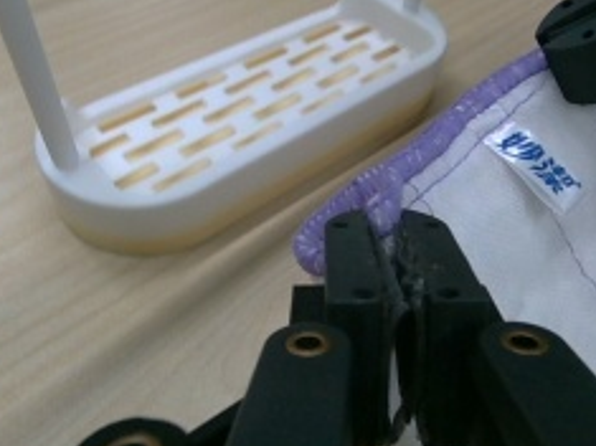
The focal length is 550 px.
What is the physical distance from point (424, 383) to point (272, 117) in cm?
14.7

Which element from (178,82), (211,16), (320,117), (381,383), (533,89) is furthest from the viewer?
(211,16)

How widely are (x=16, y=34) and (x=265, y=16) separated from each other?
15.9cm

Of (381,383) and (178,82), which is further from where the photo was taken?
(178,82)

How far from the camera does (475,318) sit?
0.072m

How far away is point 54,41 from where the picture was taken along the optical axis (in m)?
0.246

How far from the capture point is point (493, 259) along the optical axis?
0.129 m

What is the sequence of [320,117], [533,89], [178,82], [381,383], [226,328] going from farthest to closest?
[178,82]
[320,117]
[226,328]
[533,89]
[381,383]

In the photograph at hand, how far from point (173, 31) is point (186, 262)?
0.424 ft

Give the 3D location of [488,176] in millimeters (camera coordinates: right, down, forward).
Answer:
(47, -12, 133)

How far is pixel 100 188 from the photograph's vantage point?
16.3 centimetres

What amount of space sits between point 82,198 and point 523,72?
128 mm

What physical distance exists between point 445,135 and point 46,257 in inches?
4.97

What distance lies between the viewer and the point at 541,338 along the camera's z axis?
68mm

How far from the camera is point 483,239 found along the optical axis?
128mm

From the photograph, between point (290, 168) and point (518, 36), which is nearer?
point (290, 168)

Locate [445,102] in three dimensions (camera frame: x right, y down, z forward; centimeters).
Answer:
(6.5, -5.3, 23.6)

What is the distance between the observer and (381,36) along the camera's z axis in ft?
0.796

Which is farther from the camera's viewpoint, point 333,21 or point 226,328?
point 333,21

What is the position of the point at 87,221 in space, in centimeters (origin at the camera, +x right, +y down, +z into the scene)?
(-6.3, 0.0, 17.0)

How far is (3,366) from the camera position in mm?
154

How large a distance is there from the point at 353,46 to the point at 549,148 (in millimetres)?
122

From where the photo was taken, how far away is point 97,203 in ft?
0.527
